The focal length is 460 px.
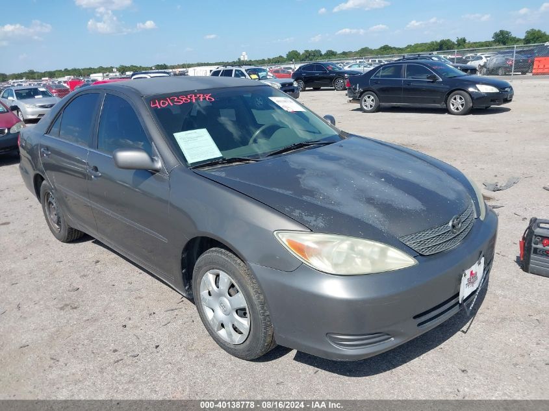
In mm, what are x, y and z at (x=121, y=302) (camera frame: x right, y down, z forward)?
(-1237, 786, 3693)

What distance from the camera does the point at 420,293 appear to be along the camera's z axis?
2400mm

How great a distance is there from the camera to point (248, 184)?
2830 millimetres

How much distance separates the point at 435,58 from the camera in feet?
68.8

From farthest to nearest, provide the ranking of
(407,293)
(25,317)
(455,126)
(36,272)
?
(455,126)
(36,272)
(25,317)
(407,293)

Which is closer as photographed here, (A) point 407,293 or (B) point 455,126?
(A) point 407,293

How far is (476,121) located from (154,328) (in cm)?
1075

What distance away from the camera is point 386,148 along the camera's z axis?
3.86 meters

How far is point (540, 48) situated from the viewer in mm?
24875

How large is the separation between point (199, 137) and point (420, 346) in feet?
6.78

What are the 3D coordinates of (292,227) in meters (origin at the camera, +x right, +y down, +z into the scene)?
(0.09, 0.12, 2.45)

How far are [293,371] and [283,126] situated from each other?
6.53 ft

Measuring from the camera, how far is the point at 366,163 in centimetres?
331

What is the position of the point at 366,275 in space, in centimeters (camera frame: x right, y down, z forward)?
(47, 36, 234)

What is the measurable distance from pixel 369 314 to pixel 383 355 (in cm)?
70

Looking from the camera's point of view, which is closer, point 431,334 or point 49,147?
point 431,334

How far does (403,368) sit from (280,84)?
18427 millimetres

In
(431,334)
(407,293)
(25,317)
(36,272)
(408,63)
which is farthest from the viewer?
(408,63)

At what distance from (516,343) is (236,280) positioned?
1814 millimetres

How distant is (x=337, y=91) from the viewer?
2477cm

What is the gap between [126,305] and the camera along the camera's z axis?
365cm

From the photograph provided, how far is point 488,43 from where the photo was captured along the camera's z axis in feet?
213

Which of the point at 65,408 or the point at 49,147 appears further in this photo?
the point at 49,147
